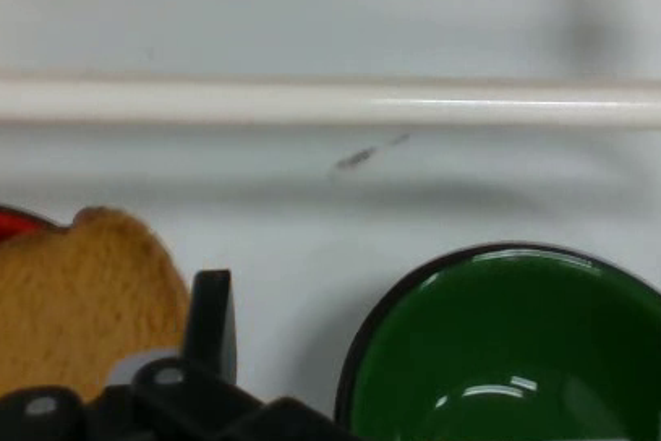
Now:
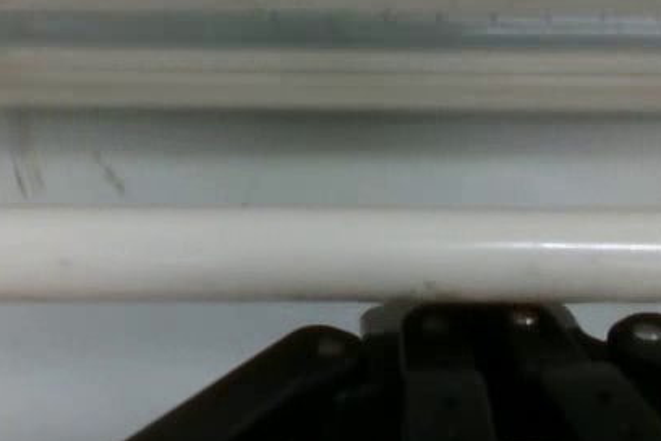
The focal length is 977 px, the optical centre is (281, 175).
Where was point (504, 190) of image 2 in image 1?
out of view
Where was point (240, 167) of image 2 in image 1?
out of view
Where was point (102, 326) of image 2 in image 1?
out of view
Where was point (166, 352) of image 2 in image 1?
[104, 10]
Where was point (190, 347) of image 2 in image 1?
[123, 7]
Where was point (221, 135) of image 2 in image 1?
out of view
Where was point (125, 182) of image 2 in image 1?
out of view
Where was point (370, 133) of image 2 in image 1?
out of view
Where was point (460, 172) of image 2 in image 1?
out of view
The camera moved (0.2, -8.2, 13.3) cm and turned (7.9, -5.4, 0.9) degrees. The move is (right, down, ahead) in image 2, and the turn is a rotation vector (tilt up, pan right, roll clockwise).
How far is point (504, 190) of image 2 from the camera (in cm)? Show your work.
In image 1: out of view, so can't triangulate
Depth by eye ≈ 43.3 cm
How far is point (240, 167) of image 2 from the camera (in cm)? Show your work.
In image 1: out of view, so can't triangulate
Depth by eye ≈ 43.5 cm
